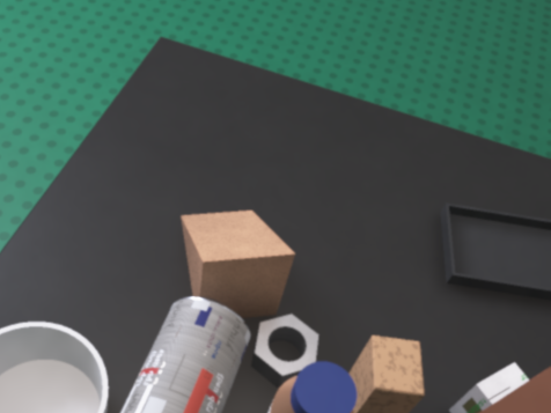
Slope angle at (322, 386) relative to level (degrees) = 0 deg
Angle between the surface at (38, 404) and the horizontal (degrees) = 0 deg
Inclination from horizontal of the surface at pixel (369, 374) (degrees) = 88 deg
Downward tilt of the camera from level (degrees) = 50 deg
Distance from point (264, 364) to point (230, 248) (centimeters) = 8 cm
